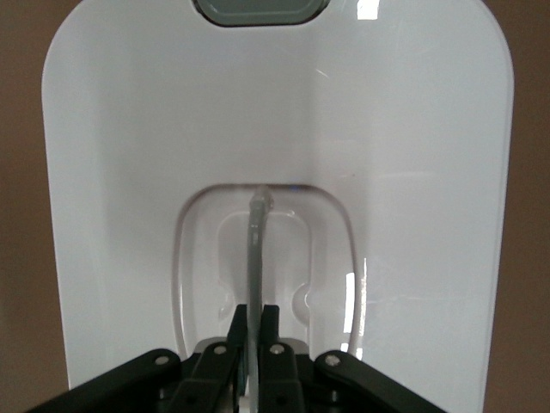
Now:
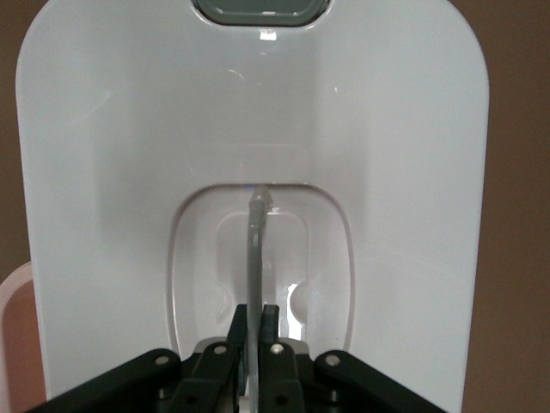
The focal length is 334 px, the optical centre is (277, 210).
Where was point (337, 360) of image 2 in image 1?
on the gripper
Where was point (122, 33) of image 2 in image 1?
out of view
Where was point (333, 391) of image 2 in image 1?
on the gripper
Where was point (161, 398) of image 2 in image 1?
on the gripper
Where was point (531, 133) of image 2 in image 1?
out of view
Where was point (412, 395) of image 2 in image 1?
on the gripper
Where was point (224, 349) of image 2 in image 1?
on the gripper
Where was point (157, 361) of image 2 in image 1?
on the gripper
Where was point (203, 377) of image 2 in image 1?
on the gripper
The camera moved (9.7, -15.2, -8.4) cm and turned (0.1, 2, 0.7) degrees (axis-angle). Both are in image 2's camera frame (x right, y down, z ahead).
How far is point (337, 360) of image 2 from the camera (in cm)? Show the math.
Match in image 1: it moves with the camera, so can't triangulate
Depth ~ 10.9 cm
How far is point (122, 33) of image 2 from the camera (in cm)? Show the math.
Match in image 1: out of view, so can't triangulate
Depth ~ 14.7 cm
